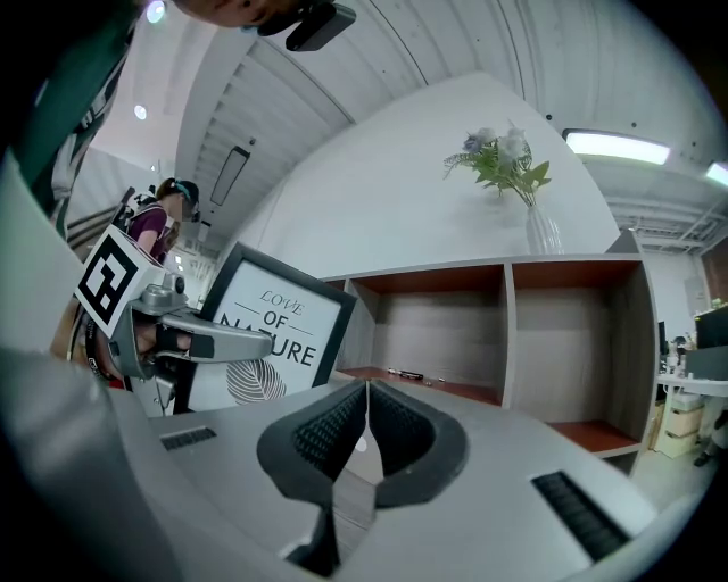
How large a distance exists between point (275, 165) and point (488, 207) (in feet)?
8.782

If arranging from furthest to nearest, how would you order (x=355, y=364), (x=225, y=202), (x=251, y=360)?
(x=225, y=202)
(x=355, y=364)
(x=251, y=360)

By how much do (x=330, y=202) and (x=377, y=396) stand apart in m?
1.032

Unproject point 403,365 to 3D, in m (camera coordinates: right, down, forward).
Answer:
(0.096, 0.197, 0.417)

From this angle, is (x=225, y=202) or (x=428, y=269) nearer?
(x=428, y=269)

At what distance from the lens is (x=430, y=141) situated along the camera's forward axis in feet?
2.066

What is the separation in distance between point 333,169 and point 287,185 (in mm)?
978

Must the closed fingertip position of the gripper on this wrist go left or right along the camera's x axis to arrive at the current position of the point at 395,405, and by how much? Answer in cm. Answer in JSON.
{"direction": "right", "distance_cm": 2.2}

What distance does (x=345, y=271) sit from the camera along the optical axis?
667 mm

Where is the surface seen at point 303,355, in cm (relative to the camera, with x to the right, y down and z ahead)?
(-6.8, 7.1, 17.2)

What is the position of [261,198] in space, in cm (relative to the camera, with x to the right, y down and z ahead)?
(-181.5, -157.5, 250.2)

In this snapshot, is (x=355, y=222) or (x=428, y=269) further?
(x=355, y=222)

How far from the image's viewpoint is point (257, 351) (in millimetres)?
139

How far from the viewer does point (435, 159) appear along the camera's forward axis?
1.905 ft

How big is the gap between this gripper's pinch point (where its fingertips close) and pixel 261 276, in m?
0.136

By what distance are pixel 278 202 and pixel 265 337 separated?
2013 mm

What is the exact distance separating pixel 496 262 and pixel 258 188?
3.254 m

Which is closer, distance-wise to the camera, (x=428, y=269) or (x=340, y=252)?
(x=428, y=269)

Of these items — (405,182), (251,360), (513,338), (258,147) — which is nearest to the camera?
(251,360)

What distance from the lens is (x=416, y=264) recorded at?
49.7 cm

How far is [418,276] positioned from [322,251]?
22.50 inches

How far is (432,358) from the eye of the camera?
0.383m

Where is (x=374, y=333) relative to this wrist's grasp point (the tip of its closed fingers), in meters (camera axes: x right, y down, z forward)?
(0.032, 0.075, 0.376)

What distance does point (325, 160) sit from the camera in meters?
1.272

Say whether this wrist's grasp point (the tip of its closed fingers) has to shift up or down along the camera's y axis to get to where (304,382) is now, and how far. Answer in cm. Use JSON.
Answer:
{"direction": "down", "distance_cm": 4.7}

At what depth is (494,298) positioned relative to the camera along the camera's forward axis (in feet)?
1.121

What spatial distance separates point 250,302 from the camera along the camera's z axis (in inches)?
6.13
